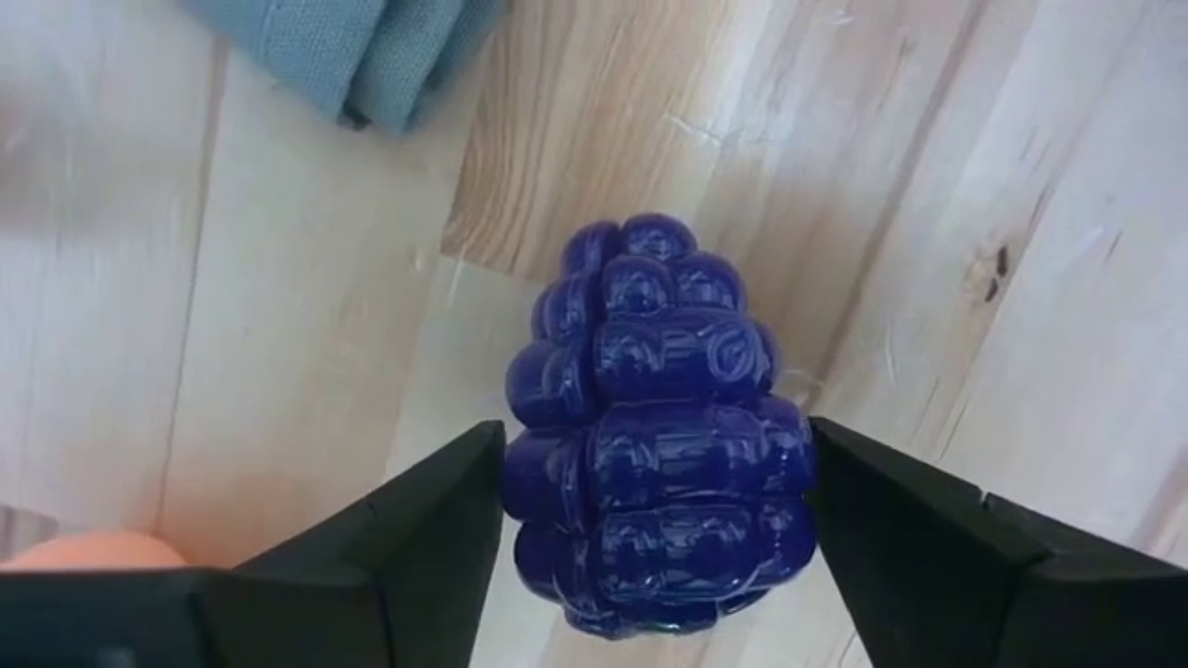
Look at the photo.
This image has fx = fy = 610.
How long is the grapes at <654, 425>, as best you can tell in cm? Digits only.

6.1

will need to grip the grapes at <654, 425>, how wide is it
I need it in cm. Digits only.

4.1

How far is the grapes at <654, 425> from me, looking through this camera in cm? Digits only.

7.9

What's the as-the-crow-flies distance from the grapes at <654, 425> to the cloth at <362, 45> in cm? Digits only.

7.0

